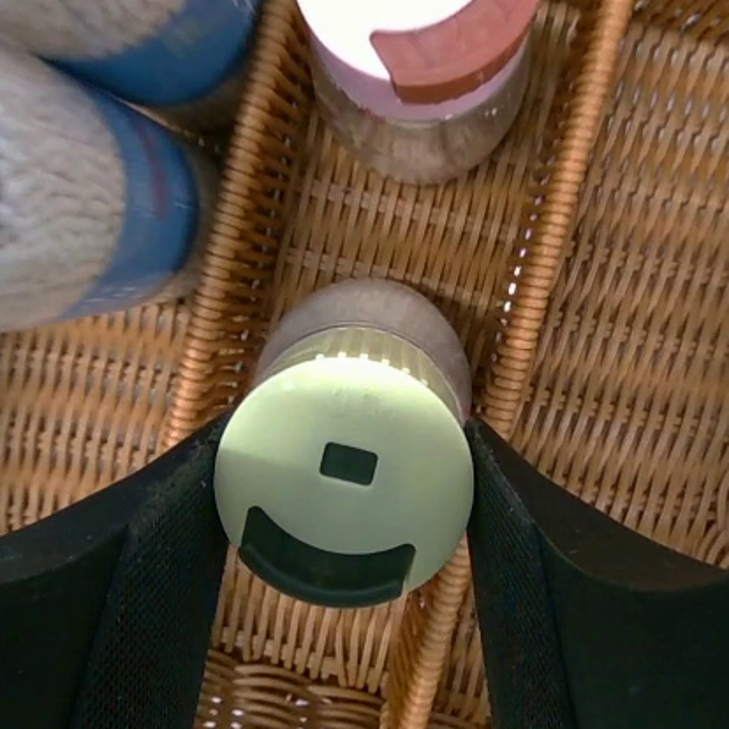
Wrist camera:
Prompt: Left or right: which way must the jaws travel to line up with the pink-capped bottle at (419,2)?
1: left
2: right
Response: 2

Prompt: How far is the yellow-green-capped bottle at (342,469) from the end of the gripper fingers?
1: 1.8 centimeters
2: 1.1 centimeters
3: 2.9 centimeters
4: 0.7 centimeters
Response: 3

